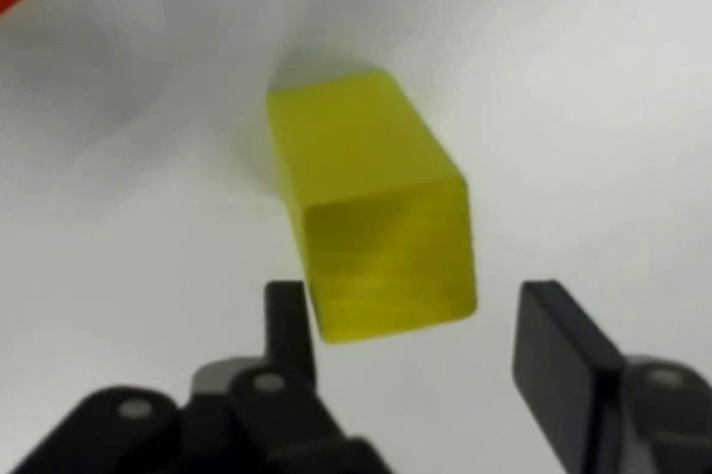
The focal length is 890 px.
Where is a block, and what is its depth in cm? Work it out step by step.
Location: (374, 191)
Edges: (292, 221), (466, 184)
Apparent size = √((466 - 292)² + (221 - 184)²) = 178 px
Physical size ≈ 2.9 cm
Distance from the camera = focal length · physical size / apparent size = 890 · 2.9 / 178 = 14.5 cm
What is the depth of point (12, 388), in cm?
22.5
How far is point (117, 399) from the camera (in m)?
0.12
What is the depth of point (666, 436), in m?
0.10
